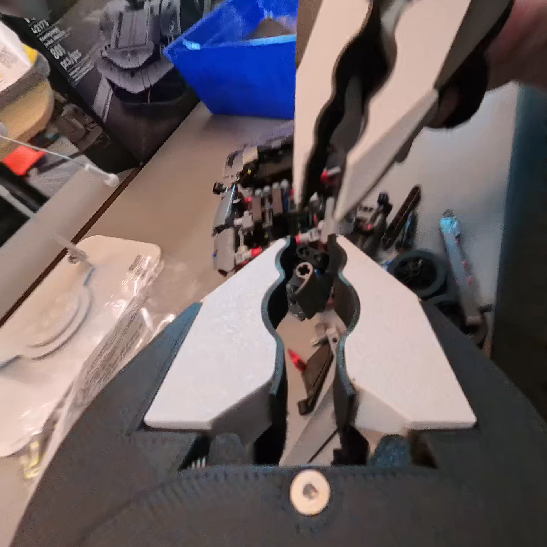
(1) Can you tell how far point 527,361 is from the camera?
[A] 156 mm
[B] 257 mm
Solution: A
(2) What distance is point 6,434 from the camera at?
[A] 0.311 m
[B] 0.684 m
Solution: A
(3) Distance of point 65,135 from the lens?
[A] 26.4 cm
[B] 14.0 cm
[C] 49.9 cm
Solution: C
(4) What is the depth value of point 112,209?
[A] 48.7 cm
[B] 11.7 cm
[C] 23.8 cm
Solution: A
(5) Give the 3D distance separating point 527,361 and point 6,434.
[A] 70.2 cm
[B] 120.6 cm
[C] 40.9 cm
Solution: C
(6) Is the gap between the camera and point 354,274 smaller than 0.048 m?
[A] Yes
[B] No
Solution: B
